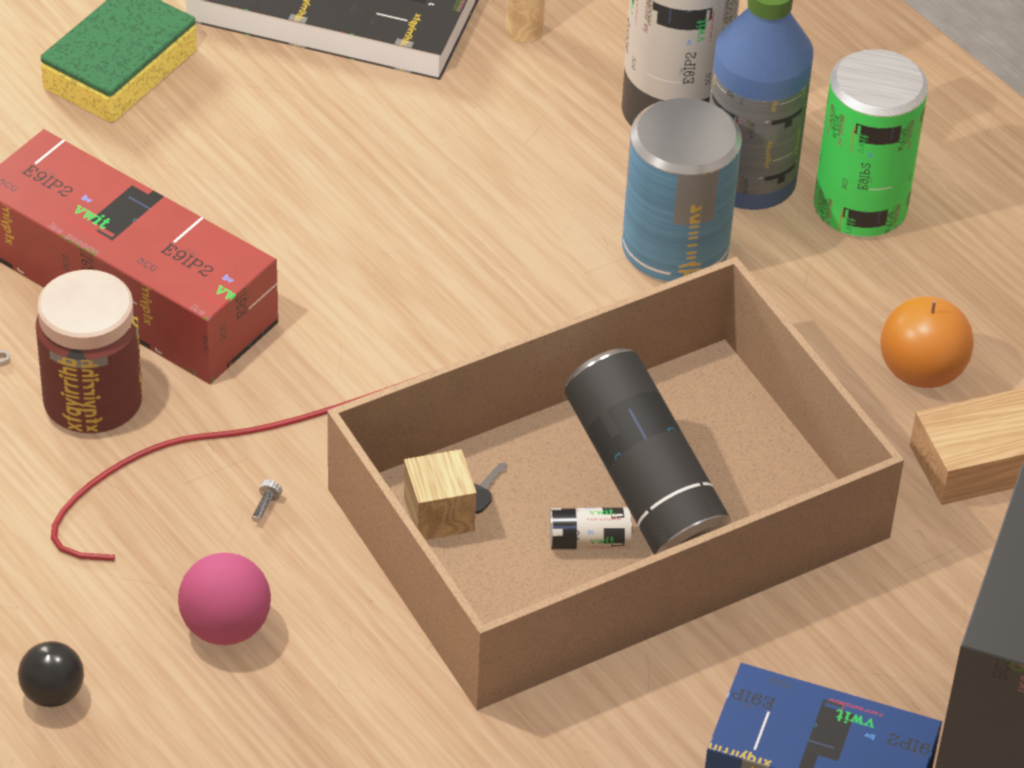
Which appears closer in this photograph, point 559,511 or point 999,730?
point 999,730

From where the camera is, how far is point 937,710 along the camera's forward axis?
2078 millimetres

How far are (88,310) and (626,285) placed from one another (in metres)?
0.383

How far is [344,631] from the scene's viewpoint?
210.4 cm

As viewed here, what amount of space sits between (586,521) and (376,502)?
13.5 centimetres

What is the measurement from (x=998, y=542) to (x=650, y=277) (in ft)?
1.857

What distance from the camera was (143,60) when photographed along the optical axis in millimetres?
2407

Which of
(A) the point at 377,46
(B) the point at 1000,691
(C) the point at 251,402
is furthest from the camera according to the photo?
(A) the point at 377,46

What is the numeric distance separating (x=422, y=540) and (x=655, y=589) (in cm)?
14.6

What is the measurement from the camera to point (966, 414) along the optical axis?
2.201m

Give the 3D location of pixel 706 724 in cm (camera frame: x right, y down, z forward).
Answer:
(11.8, 20.6, 206.5)

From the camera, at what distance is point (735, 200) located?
2.367 m

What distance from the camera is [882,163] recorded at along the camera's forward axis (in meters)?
2.299

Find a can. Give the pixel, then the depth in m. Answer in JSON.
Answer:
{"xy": [870, 143], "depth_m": 2.285}

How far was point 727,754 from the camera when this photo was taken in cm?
195.7

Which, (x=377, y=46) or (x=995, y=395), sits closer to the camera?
(x=995, y=395)

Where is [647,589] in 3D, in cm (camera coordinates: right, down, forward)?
(8.2, 12.5, 207.0)

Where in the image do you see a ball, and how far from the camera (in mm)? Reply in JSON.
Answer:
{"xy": [50, 674], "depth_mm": 2029}

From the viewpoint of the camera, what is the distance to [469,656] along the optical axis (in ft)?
6.702
